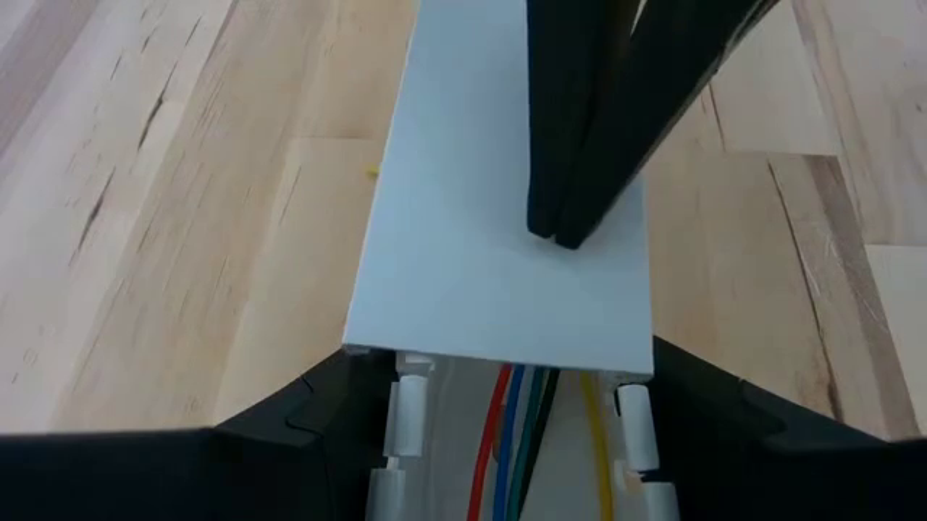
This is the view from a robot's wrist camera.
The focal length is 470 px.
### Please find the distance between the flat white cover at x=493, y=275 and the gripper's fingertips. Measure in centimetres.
3.2 cm

